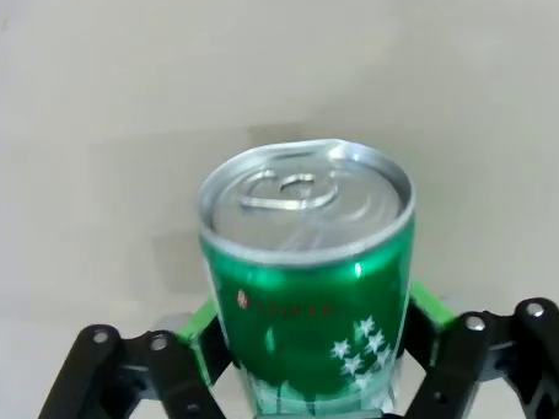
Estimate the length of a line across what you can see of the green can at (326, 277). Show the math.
True size ≈ 4.5 cm
Opposite edges: (210, 277), (408, 277)
Apparent size = 408 − 210 = 198 px
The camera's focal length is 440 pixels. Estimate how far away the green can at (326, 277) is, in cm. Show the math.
Depth = focal length × true size / apparent size = 440 × 4.5 / 198 = 10.0 cm
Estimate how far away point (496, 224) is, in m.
0.154
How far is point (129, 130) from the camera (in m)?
0.135
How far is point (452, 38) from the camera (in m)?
0.129
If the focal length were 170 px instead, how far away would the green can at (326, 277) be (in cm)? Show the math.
Depth = focal length × true size / apparent size = 170 × 4.5 / 198 = 3.9 cm
